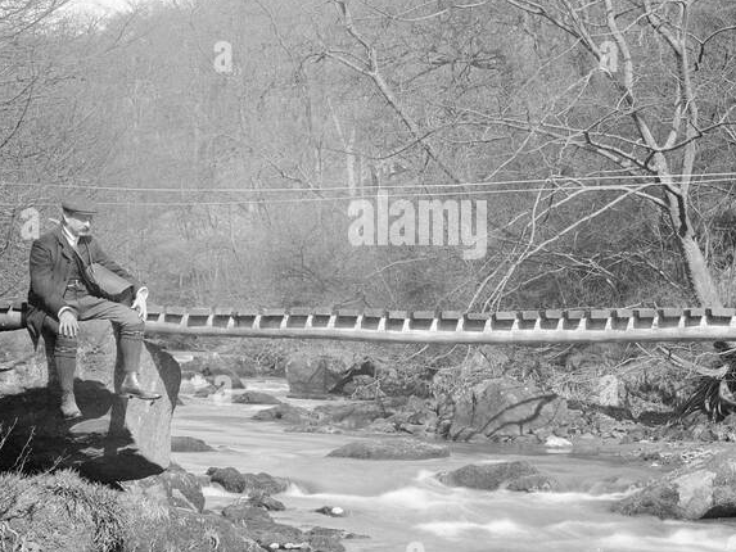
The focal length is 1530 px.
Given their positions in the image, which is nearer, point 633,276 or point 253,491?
point 253,491

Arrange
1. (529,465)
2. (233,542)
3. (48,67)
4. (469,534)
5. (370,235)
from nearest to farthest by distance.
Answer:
(233,542) < (469,534) < (529,465) < (48,67) < (370,235)

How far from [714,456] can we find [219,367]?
15.3 metres

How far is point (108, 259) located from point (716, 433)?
11.9 meters

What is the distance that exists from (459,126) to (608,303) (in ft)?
13.3

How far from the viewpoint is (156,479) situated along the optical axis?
13.8m

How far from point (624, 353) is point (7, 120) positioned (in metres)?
10.6

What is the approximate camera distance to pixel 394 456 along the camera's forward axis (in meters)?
21.0

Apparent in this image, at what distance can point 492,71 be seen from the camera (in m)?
27.9

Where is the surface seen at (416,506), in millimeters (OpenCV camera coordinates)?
(563, 2650, 17554)

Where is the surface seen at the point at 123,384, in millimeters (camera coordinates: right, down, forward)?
(-2046, 912, 12912)

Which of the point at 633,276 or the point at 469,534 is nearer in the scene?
the point at 469,534

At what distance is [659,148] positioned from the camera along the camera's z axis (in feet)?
65.6

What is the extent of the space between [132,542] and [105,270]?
2329 millimetres

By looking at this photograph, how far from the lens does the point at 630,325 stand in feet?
43.1

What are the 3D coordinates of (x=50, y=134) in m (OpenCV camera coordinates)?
(-4.95, -2.21, 24.06)

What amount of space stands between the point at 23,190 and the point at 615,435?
9.42 meters

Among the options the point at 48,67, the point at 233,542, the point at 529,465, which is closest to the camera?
the point at 233,542

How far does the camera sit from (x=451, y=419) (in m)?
23.6

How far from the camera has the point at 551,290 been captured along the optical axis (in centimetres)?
2750

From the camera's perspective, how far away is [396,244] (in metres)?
28.9

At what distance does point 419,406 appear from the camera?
25411 millimetres

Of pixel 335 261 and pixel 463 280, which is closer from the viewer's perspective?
pixel 463 280
